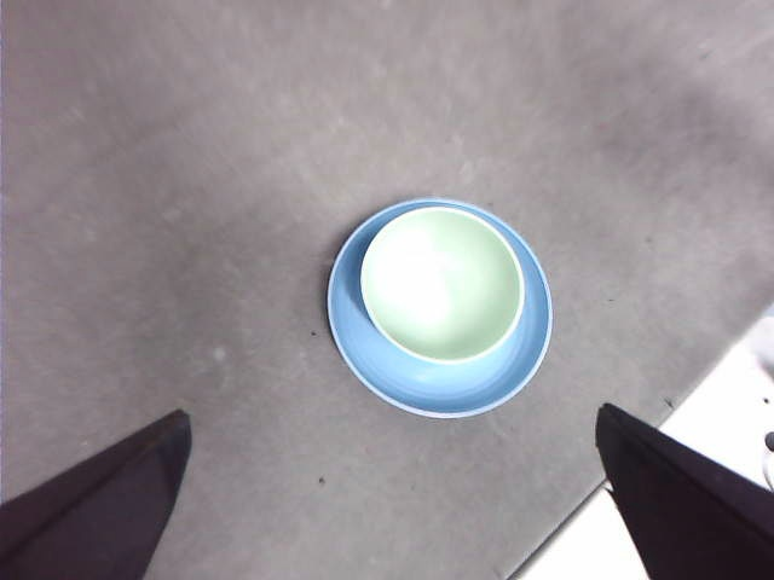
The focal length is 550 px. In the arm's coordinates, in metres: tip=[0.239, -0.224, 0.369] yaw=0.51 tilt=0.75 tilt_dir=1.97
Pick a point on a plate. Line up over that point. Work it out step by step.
Plate: pixel (472, 387)
Going straight down, the gripper lands at: (354, 490)
Error right in the image ≈ 0.099 m
Error up in the image ≈ 0.083 m
Image right, in the arm's axes = (cos(yaw), sin(yaw)) = (cos(0.51), sin(0.51)) = (0.873, 0.488)
Image up, in the arm's axes = (-sin(yaw), cos(yaw)) = (-0.488, 0.873)
Move = error right × image right + error up × image up = 0.099 × (0.873, 0.488) + 0.083 × (-0.488, 0.873) = (0.046, 0.121) m
Goal = tip + move = (0.239, -0.224) + (0.046, 0.121) = (0.285, -0.103) m
Distance to move = √(0.046² + 0.121²) = 0.129 m
Lined up before moving (within 0.02 m)? 0.129 ≥ 0.02, so no
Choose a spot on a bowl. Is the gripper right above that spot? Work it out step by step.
Bowl: pixel (444, 284)
Going straight down, the gripper lands at: (354, 490)
Error right in the image ≈ 0.078 m
Error up in the image ≈ 0.176 m
Image right, in the arm's axes = (cos(yaw), sin(yaw)) = (cos(0.51), sin(0.51)) = (0.873, 0.488)
Image up, in the arm's axes = (-sin(yaw), cos(yaw)) = (-0.488, 0.873)
Move = error right × image right + error up × image up = 0.078 × (0.873, 0.488) + 0.176 × (-0.488, 0.873) = (-0.018, 0.192) m
Goal = tip + move = (0.239, -0.224) + (-0.018, 0.192) = (0.221, -0.032) m
Distance to move = √((-0.018)² + 0.192²) = 0.193 m
Lined up (within 0.02 m)? 0.193 ≥ 0.02, so no
